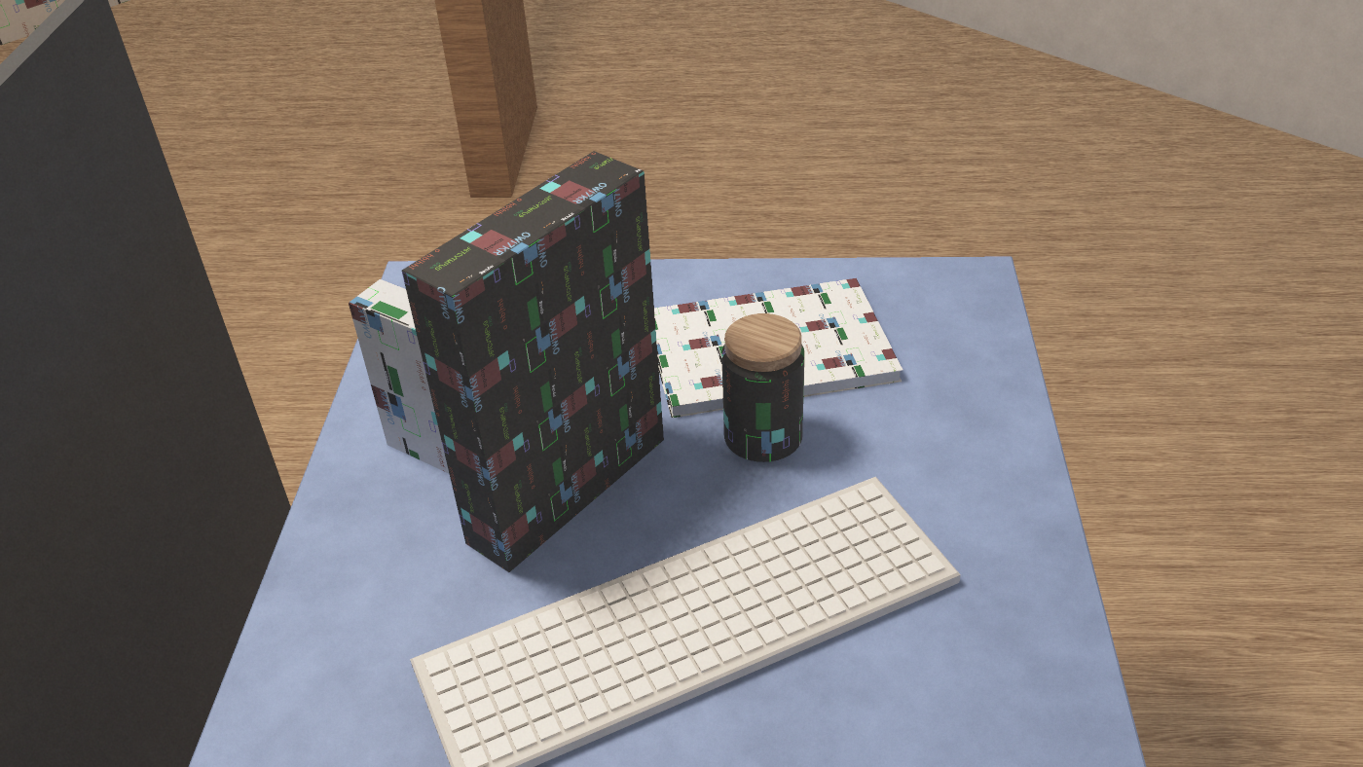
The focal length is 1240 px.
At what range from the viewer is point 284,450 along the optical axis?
8.174 feet

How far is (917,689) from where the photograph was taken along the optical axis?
957mm

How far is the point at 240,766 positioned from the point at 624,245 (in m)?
0.50

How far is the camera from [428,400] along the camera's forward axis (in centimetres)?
110.2

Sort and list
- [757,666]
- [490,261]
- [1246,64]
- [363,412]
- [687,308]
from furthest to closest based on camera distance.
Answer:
1. [1246,64]
2. [687,308]
3. [363,412]
4. [757,666]
5. [490,261]

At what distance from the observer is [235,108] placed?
11.851 feet

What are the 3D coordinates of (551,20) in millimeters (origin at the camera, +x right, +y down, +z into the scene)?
(-417, -1162, 3970)

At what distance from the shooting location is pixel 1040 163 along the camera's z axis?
3.19 m

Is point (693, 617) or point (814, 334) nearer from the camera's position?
point (693, 617)

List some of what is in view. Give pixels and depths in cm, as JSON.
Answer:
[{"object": "keyboard", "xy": [677, 629], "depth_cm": 99.0}, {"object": "book", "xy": [822, 319], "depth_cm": 128.7}]

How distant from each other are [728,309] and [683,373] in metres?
0.11

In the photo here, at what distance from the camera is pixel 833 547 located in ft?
3.44

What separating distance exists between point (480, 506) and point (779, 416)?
0.28 meters

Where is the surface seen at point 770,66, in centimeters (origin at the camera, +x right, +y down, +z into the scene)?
(26.3, -93.7, 366.3)

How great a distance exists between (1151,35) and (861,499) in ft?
9.08

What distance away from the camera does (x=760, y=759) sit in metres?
0.92

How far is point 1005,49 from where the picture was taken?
12.077ft

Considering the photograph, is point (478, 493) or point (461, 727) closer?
point (461, 727)
